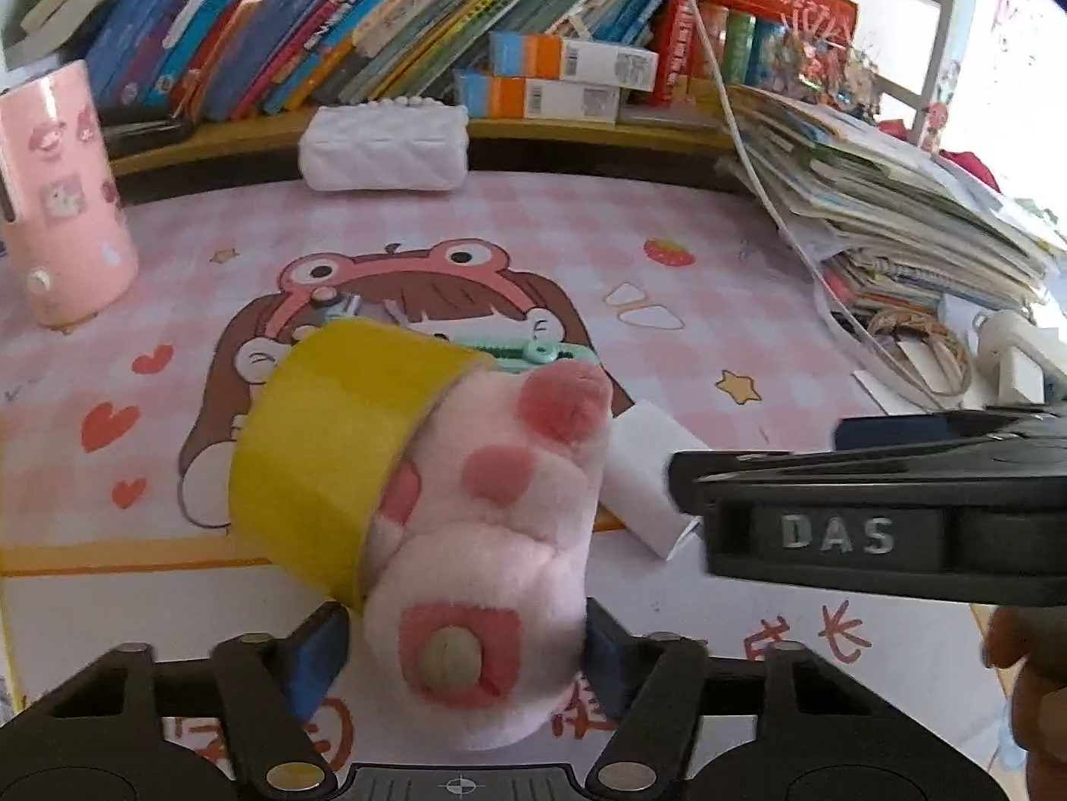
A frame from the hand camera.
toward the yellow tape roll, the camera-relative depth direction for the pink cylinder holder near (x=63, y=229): closer
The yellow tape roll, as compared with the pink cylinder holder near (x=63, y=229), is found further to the right in the image.
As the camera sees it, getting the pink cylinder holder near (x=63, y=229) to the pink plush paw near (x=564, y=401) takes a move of 258 mm right, 128 mm down and 126 mm back.
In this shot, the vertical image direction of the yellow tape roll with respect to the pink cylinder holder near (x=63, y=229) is down.
